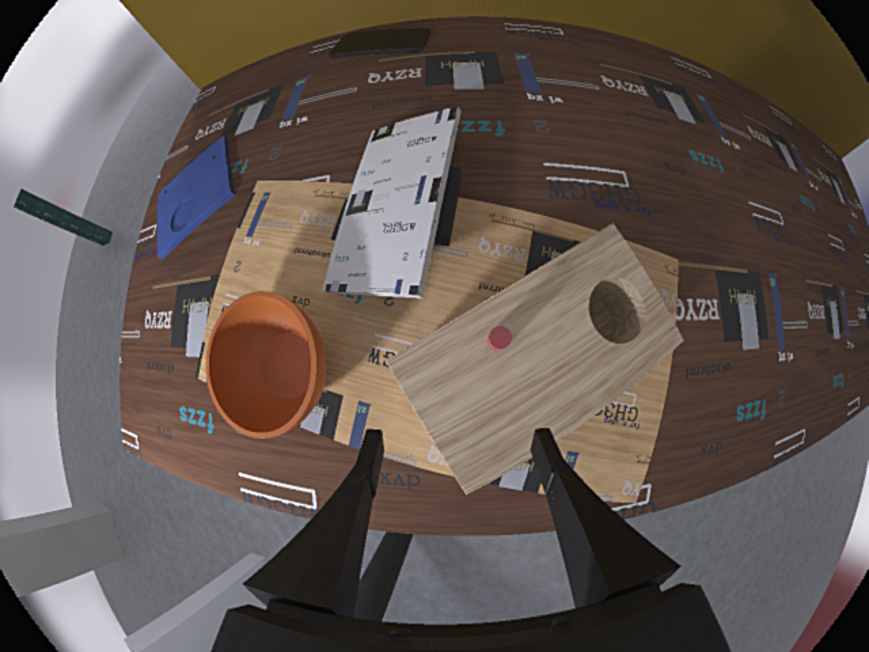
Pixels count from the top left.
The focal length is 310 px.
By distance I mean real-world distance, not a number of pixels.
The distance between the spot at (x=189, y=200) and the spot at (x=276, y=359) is 0.273 m.
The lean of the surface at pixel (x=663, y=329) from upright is 90°.
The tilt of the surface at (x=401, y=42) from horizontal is 2°.
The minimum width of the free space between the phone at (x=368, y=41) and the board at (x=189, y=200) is 0.189 m.
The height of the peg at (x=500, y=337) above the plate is 0.020 m.
